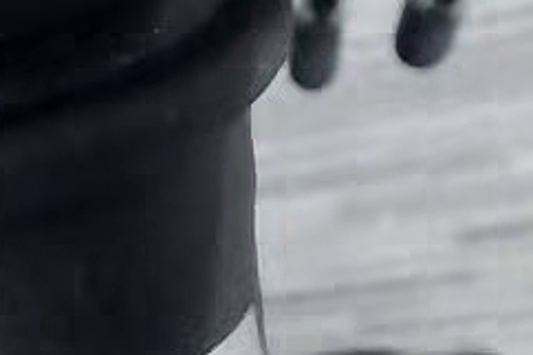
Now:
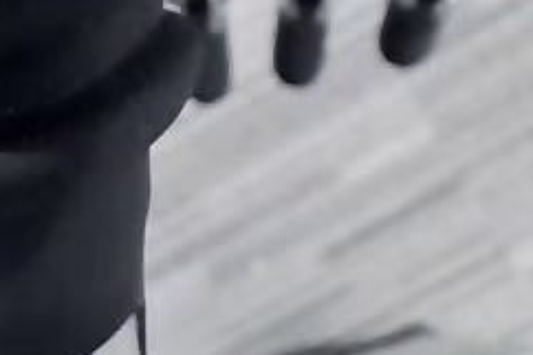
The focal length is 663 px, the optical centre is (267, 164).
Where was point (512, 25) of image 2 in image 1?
out of view
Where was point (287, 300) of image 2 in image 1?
[406, 262]
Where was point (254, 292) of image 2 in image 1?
[375, 241]
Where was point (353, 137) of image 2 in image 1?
out of view
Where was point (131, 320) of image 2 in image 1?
on the gripper
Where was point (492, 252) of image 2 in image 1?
out of view
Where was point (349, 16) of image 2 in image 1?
out of view
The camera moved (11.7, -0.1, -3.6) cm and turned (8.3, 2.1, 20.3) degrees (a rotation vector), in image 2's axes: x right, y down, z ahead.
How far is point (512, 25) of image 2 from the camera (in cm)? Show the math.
Same point in image 1: out of view, so can't triangulate
Estimated depth ≈ 60.6 cm
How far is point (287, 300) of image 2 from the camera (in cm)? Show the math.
Same point in image 1: (406, 262)
Lens distortion: small
With the camera's turn undone = (406, 262) rotated by (-8.3, -2.1, -20.3) degrees = (427, 308)
Shift in x = 427 − 287 = 140 px
Pixels from centre = 427 − 267 = 160 px
Depth = (focal length × move right − pixels from centre × move ahead) / shift = (663 × 11.7 − 160 × (-3.6)) / 140 = (7757.1 − (-576)) / 140 = 8333.1 / 140 = 59.5 cm
